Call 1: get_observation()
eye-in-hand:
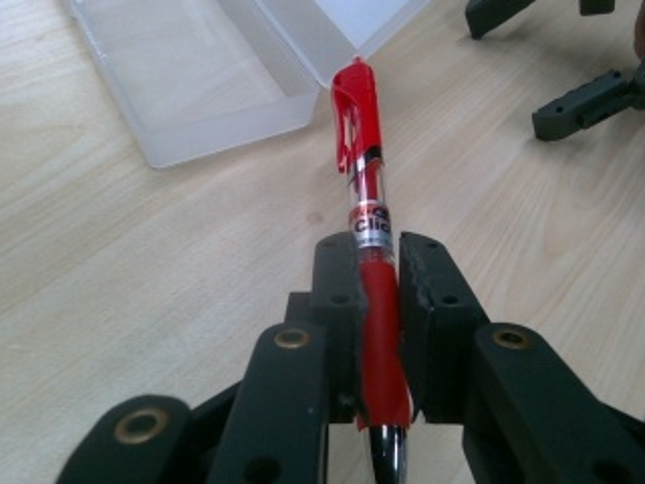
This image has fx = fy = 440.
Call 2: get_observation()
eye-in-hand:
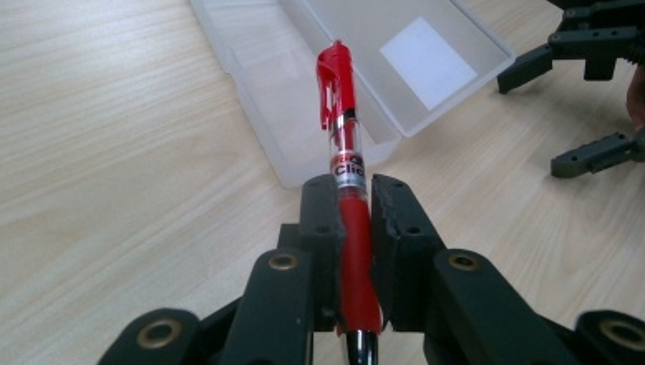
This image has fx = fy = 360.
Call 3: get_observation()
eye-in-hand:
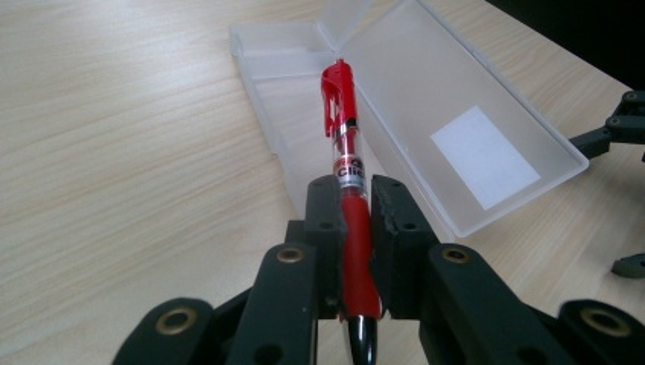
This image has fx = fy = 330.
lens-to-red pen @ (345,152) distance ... 128 mm
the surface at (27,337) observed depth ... 129 mm
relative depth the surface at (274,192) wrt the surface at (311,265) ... 123 mm
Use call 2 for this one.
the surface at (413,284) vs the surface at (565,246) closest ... the surface at (413,284)
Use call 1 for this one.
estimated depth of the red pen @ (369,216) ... 114 mm
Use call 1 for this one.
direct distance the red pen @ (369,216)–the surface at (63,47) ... 159 mm
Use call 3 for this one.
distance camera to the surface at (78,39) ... 238 mm
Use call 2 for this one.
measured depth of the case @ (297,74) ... 241 mm
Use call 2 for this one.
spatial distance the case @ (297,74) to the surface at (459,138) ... 118 mm
